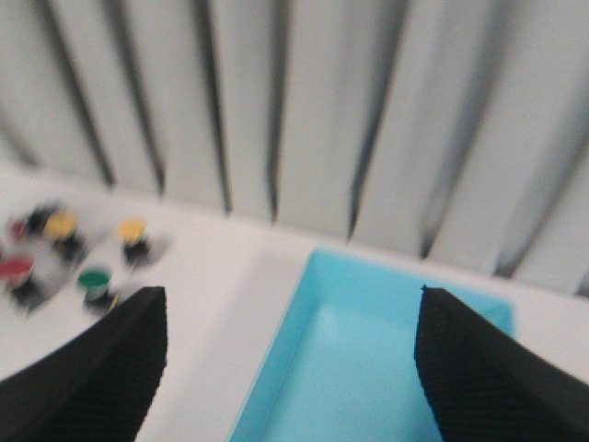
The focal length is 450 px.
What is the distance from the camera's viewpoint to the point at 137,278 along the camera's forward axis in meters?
0.652

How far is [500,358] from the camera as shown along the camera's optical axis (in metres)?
0.081

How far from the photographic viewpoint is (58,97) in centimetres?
68.3

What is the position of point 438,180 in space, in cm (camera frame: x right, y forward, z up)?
(20.4, 63.2, 4.1)

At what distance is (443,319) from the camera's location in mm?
100

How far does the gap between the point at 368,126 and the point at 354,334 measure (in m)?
0.272

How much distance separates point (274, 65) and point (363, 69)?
113 mm

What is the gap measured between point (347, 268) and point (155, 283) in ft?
0.905

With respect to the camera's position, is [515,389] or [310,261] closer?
[515,389]

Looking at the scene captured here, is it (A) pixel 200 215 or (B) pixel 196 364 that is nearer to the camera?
(B) pixel 196 364

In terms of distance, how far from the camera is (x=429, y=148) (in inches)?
22.98

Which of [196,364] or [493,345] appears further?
[196,364]

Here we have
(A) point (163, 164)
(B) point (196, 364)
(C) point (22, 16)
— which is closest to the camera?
(B) point (196, 364)

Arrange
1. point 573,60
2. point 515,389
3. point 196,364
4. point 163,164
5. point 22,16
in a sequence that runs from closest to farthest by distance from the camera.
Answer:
point 515,389, point 573,60, point 196,364, point 22,16, point 163,164

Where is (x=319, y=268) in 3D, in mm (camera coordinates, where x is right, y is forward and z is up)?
(36, 584, -75)

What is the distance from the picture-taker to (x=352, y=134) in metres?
0.594

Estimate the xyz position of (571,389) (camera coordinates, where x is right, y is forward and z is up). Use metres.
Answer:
(0.044, 0.071, -0.028)

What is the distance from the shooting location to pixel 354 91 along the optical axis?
553mm

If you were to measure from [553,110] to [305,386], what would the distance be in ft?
1.357

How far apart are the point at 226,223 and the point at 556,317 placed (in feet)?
1.666

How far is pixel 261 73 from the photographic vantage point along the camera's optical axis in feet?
1.865

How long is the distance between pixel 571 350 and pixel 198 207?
0.588m

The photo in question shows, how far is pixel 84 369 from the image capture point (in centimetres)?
7.4
